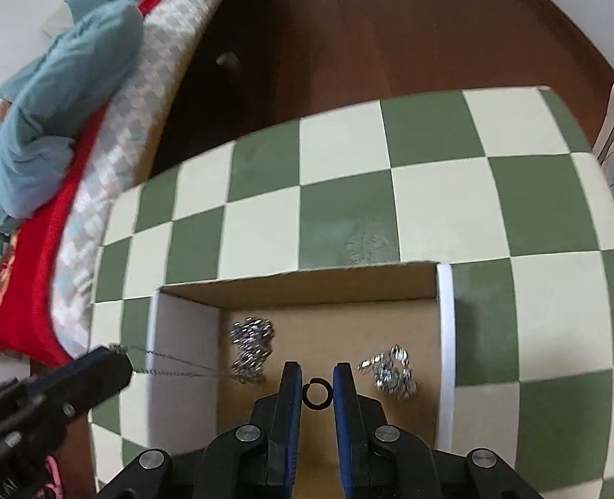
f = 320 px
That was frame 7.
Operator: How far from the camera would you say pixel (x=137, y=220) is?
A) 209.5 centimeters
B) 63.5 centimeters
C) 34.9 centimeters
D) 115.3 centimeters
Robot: C) 34.9 centimeters
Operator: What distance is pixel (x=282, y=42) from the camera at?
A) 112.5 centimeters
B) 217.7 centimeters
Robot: A) 112.5 centimeters
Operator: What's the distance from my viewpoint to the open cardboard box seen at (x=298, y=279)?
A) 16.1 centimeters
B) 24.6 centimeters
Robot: A) 16.1 centimeters
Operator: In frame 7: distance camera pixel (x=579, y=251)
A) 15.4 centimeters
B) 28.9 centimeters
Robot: A) 15.4 centimeters
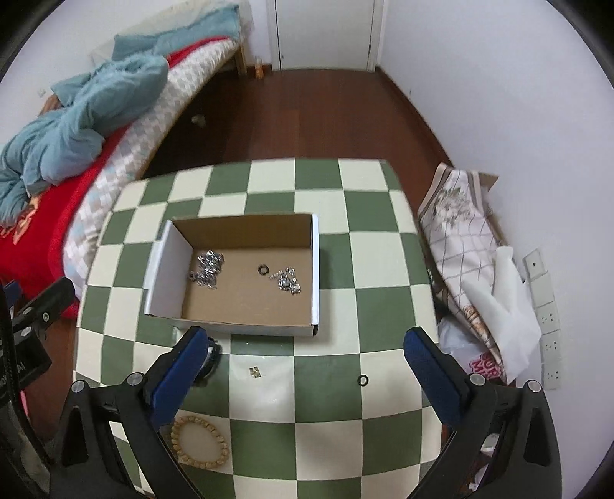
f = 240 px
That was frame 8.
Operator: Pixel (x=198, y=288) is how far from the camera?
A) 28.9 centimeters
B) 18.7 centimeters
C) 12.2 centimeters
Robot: A) 28.9 centimeters
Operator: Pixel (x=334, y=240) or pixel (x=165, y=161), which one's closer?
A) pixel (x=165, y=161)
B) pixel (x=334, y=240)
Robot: B) pixel (x=334, y=240)
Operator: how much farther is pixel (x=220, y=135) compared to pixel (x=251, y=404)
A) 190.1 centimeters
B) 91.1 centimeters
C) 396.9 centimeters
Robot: B) 91.1 centimeters
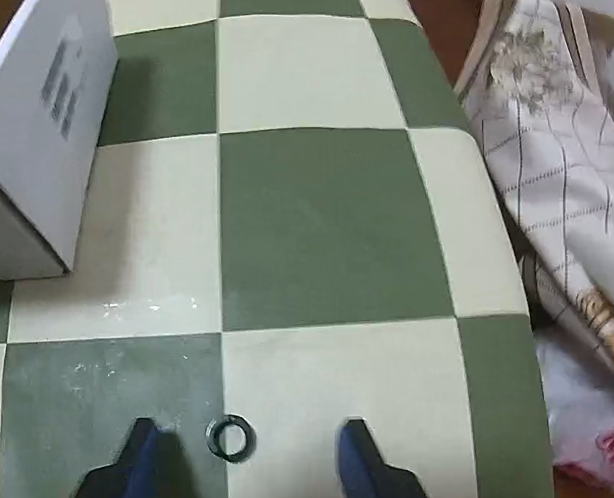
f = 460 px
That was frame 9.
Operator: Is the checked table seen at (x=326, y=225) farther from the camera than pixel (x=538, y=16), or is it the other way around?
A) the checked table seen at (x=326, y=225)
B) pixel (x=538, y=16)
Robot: B) pixel (x=538, y=16)
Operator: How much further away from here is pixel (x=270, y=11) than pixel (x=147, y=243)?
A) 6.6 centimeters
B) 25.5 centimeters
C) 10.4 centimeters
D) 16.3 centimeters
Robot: A) 6.6 centimeters
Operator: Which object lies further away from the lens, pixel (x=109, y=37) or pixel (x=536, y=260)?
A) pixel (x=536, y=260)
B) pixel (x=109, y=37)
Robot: A) pixel (x=536, y=260)
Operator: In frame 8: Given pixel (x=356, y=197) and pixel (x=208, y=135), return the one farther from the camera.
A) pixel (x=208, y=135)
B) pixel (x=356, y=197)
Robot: A) pixel (x=208, y=135)
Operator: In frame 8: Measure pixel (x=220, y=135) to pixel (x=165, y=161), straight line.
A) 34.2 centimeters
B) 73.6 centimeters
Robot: A) 34.2 centimeters
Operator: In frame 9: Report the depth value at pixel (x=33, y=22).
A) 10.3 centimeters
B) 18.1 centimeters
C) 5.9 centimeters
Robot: A) 10.3 centimeters
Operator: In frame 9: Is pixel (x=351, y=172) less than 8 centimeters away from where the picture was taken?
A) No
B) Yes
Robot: A) No
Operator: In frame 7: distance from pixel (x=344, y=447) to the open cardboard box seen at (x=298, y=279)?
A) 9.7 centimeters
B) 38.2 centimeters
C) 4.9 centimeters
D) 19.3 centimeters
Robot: A) 9.7 centimeters
